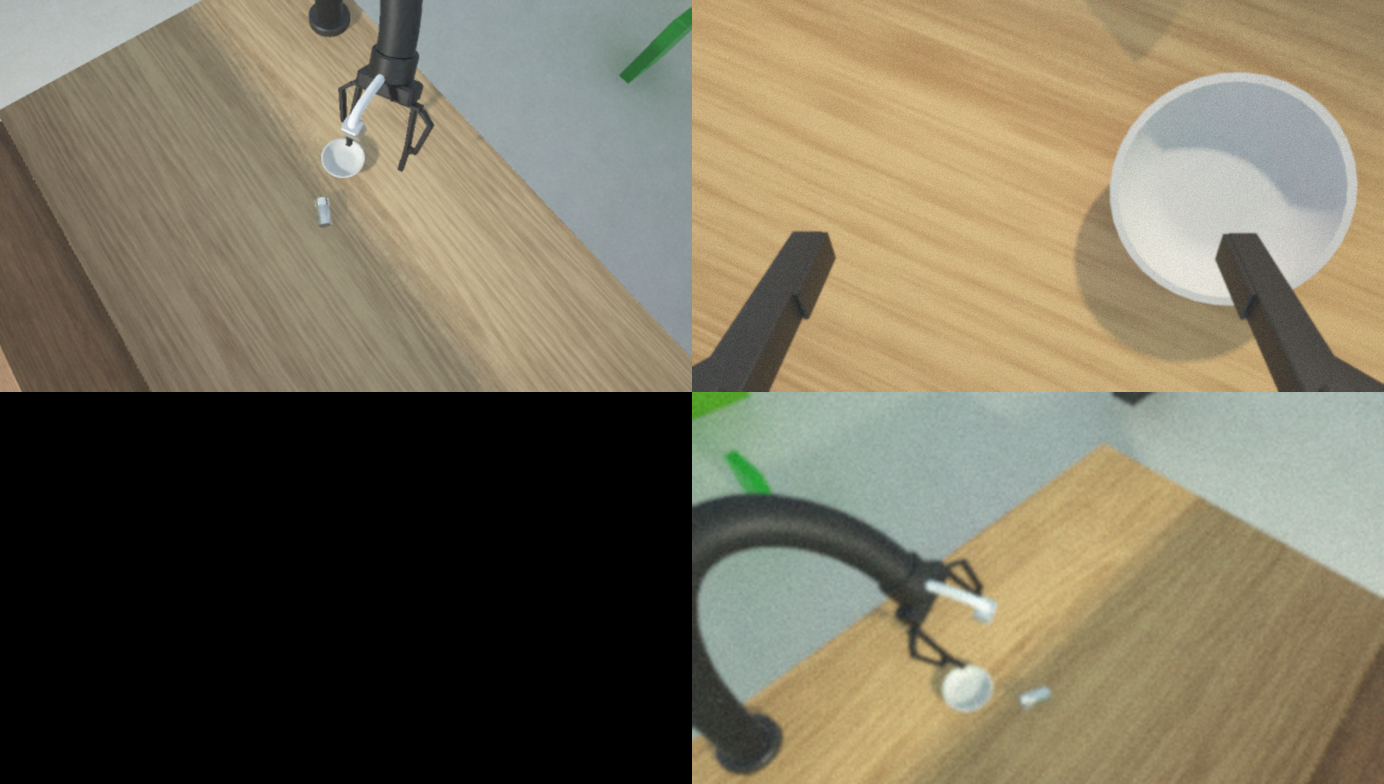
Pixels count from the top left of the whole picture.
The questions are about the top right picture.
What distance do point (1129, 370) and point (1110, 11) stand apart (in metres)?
0.146

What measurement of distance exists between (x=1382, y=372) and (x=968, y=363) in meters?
0.168

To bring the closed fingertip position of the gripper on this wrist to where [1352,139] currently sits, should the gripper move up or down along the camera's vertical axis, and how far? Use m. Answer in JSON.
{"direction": "up", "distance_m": 0.033}

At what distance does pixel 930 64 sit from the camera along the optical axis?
0.664ft

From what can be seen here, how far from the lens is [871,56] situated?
0.206 meters

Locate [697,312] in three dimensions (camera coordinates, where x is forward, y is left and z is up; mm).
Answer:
(240, 166, -57)

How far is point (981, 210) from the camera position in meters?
0.208

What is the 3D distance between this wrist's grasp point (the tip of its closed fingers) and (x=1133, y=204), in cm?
7.5

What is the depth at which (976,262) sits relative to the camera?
0.694ft

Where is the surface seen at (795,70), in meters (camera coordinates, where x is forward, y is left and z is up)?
(0.212, 0.105, 0.055)

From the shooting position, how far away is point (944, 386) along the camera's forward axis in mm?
223

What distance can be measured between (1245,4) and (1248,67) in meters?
0.023

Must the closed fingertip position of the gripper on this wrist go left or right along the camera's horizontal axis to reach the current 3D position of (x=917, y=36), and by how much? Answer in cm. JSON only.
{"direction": "left", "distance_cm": 4.6}

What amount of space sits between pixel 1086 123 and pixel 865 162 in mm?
97

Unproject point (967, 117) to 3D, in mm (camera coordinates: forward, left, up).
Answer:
(203, 29, 32)

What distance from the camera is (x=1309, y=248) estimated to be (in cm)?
17.5

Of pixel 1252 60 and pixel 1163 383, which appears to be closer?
pixel 1252 60

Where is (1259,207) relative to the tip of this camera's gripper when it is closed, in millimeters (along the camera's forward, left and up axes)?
(62, -86, 8)

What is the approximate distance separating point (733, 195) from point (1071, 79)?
0.164 meters

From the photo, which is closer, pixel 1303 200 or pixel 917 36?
pixel 1303 200

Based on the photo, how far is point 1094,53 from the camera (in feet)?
0.626

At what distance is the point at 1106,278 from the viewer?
0.667 feet

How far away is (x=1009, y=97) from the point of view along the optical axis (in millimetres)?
199

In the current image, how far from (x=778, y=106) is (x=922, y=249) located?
0.089 metres
